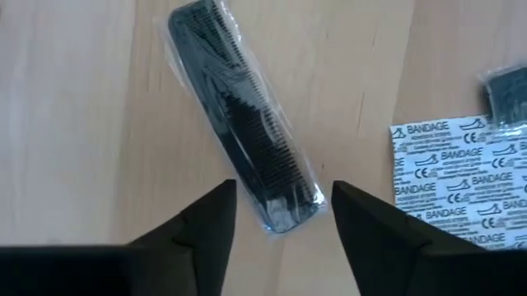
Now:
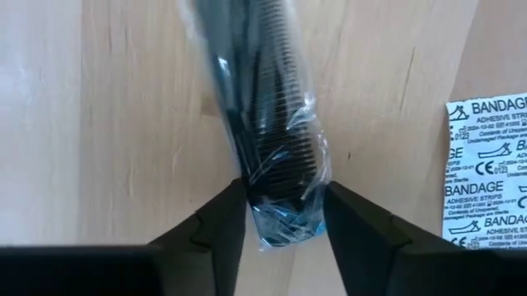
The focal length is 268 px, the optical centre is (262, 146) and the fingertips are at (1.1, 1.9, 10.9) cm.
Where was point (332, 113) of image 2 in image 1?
[309, 133]
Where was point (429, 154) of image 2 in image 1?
[380, 163]
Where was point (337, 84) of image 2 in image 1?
[311, 113]
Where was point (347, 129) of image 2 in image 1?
[321, 145]
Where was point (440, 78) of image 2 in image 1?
[383, 109]
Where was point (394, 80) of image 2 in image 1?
[352, 109]
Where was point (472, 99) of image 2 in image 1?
[407, 123]
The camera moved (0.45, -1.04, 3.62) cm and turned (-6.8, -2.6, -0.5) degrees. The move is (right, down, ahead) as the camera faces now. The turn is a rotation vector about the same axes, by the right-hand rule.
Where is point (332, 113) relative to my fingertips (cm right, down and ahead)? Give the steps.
In image 1: (309, 133)
Lens distortion: small
Corrected for the turn = (309, 133) rotated by (6.8, 2.6, 0.5) degrees = (323, 101)
Parallax in y = 101 − 113 = -12 px
Pixels from centre = 101 − 146 = -45 px
Depth = (focal length × move down − pixels from centre × move ahead) ÷ parallax = (268 × (-1.04) − (-45) × 3.62) ÷ (-12) = (-278.72 − (-162.9)) ÷ (-12) = -115.82 ÷ (-12) = 9.7 cm
Right of the camera = (x − centre x) × depth ÷ focal length = (332 − 262) × 9.7 ÷ 268 = 2.5 cm
Down from the camera = (y − centre y) × depth ÷ focal length = (113 − 146) × 9.7 ÷ 268 = -1.2 cm
From the fingertips = (right, down, depth) − fingertips = (2.5, -1.2, 9.7) − (1.1, 1.9, 10.9) = (1.4, -3.1, -1.2) cm
Between the fingers? no
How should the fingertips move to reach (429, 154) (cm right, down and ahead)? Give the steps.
In image 1: (380, 163)
Lens distortion: small
Corrected for the turn = (380, 163) rotated by (6.8, 2.6, 0.5) degrees = (395, 132)
Parallax in x = 395 − 429 = -34 px
Pixels from centre = 395 − 262 = 133 px
Depth = (focal length × move right − pixels from centre × move ahead) ÷ parallax = (268 × 0.45 − 133 × 3.62) ÷ (-34) = (120.6 − 481.46) ÷ (-34) = -360.86 ÷ (-34) = 10.6 cm
Right of the camera = (x − centre x) × depth ÷ focal length = (429 − 262) × 10.6 ÷ 268 = 6.6 cm
Down from the camera = (y − centre y) × depth ÷ focal length = (154 − 146) × 10.6 ÷ 268 = 0.3 cm
From the fingertips = (right, down, depth) − fingertips = (6.6, 0.3, 10.6) − (1.1, 1.9, 10.9) = (5.5, -1.6, -0.3) cm
Between the fingers? no
